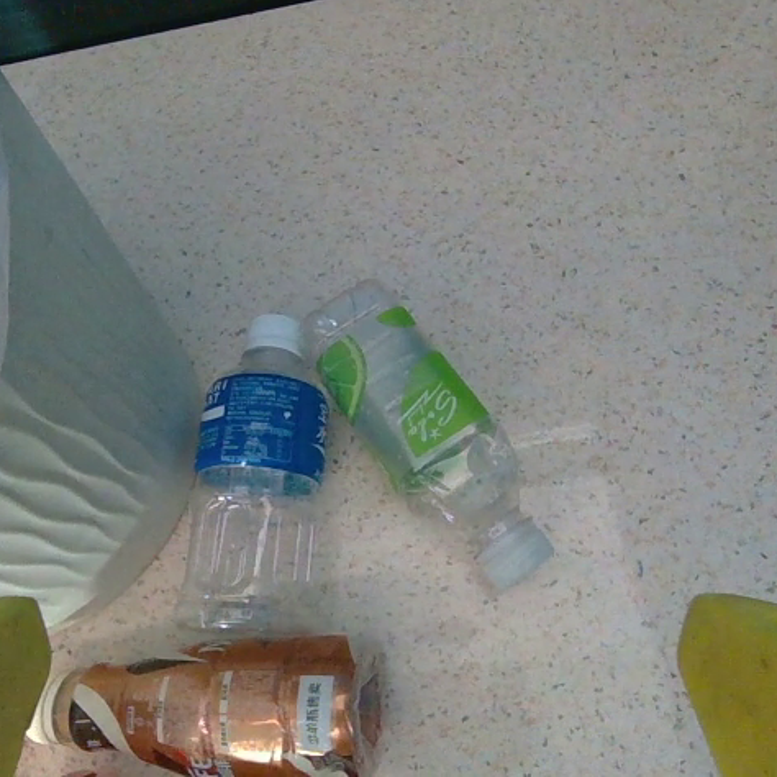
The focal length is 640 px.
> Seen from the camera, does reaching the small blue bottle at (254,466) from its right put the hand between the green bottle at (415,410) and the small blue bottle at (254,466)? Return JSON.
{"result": "yes"}
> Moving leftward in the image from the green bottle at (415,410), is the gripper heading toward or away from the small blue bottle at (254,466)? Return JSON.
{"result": "toward"}
